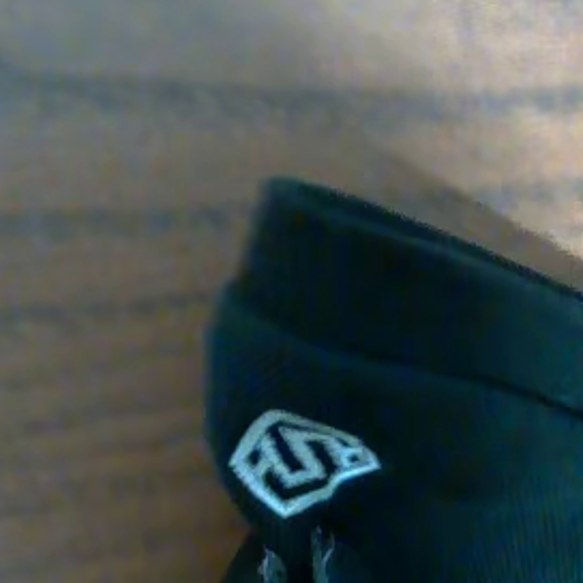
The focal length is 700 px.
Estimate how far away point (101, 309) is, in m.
0.10
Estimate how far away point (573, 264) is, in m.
0.10
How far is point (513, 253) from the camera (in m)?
0.10
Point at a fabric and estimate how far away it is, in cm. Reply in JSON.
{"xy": [564, 519], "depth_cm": 10.2}
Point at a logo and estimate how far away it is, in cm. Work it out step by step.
Position in the image: (299, 455)
Endpoints: (258, 418), (333, 492)
Span in the image = sqrt((333 - 258)^2 + (492 - 418)^2) = 105 px
Actual span: about 1.4 cm
Distance = focal length * actual span / span in the image = 700 * 1.4 / 105 = 9.3 cm
